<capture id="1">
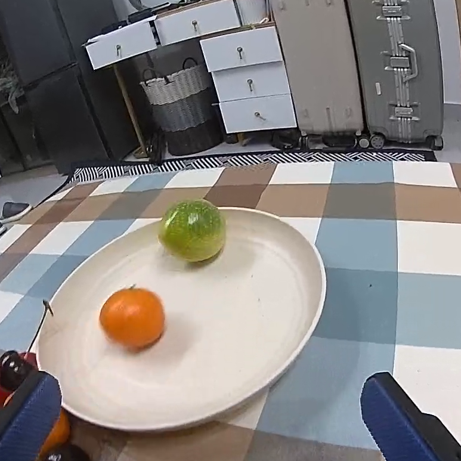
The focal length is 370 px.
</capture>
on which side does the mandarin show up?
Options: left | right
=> left
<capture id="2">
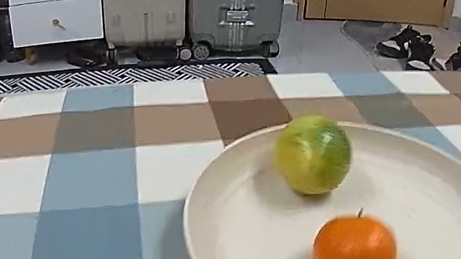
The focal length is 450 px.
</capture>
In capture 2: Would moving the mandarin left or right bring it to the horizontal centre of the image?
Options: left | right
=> left
